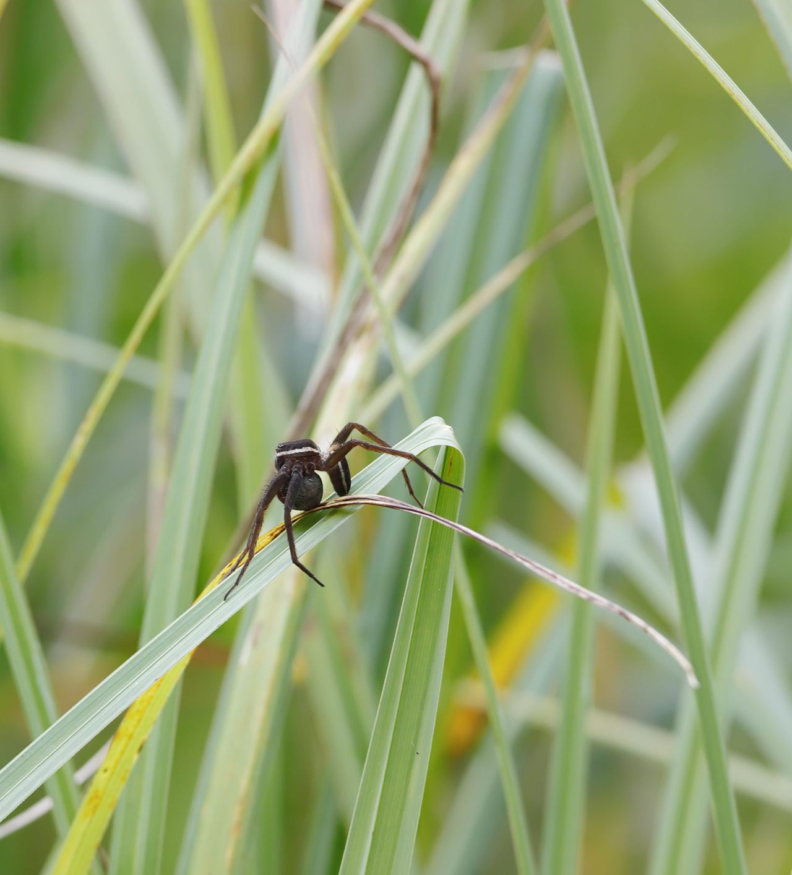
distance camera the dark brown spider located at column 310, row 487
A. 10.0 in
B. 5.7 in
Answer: B
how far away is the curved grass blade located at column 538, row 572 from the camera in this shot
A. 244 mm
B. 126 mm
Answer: B
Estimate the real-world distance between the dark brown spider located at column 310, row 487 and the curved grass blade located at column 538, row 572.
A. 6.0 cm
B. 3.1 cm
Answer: B
